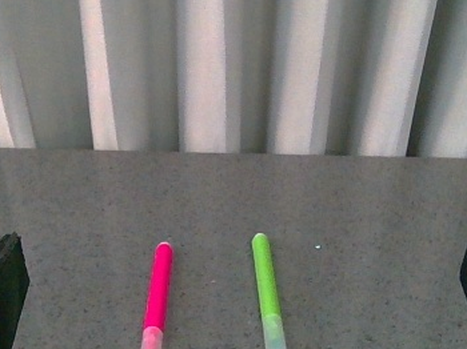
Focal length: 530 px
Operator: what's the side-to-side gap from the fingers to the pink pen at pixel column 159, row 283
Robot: left: 36 mm
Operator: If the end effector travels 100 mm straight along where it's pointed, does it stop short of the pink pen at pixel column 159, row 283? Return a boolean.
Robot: true
